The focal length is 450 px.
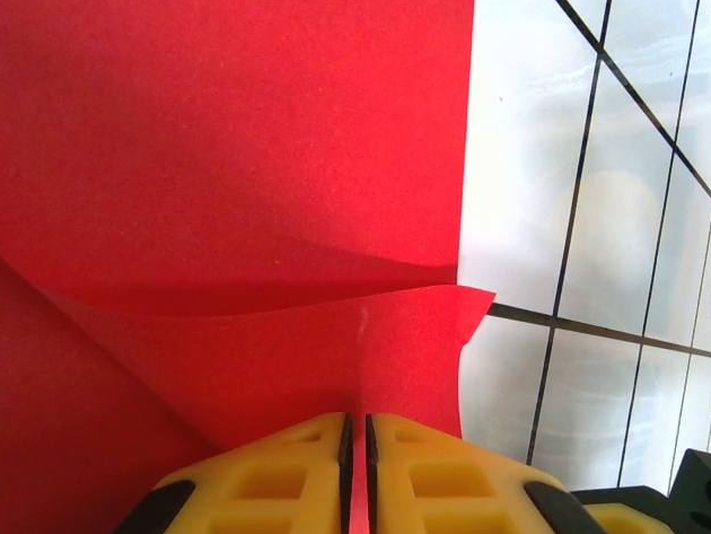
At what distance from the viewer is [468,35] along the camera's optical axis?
112 mm

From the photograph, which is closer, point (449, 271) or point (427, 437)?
point (427, 437)

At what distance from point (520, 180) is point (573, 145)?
37 mm

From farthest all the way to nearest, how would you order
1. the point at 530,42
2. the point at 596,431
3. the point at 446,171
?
the point at 596,431
the point at 530,42
the point at 446,171

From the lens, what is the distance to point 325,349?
0.298 ft

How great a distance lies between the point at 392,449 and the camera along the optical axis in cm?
7.3

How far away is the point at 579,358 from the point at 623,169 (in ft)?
0.267

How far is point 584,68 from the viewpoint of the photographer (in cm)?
15.5

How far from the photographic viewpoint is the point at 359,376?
97 mm

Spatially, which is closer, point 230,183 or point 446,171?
point 230,183

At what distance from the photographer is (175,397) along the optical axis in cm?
7.3

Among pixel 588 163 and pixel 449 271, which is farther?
pixel 588 163

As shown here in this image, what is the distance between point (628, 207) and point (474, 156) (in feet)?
0.377

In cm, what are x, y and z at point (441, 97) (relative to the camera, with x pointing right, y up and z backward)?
(2.1, 4.1, -10.7)

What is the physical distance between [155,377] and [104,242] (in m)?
0.023

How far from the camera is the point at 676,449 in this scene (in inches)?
11.31

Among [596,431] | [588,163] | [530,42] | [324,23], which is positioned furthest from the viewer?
[596,431]

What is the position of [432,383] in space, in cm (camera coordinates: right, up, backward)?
(2.0, -3.0, -11.3)

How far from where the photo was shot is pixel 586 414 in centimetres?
18.5

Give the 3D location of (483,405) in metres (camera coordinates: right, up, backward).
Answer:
(0.038, -0.041, -0.133)

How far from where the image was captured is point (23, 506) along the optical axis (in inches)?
2.39

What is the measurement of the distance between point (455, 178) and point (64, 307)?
88 millimetres

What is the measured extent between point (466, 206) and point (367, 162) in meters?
0.037
